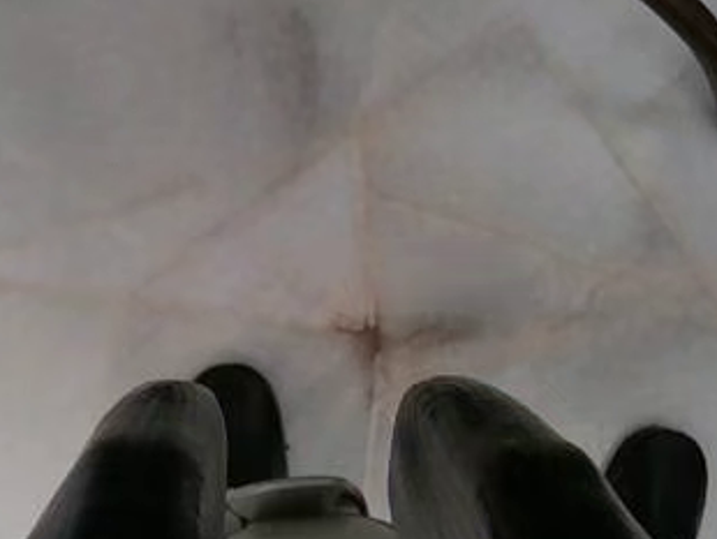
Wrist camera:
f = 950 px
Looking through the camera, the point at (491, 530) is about seventy-one millimetres away.
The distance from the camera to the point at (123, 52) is six hundred thirty-eight millimetres.
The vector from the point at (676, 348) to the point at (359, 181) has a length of two hundred fifty-three millimetres.
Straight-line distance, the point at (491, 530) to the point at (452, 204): six hundred three millimetres.
